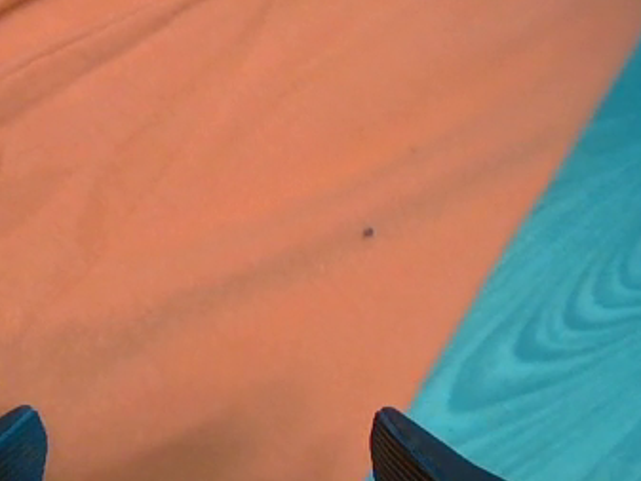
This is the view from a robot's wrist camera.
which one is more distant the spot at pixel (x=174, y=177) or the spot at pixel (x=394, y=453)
spot at pixel (x=174, y=177)
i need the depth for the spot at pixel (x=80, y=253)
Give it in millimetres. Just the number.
166
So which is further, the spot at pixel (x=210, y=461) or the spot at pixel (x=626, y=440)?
spot at pixel (x=626, y=440)
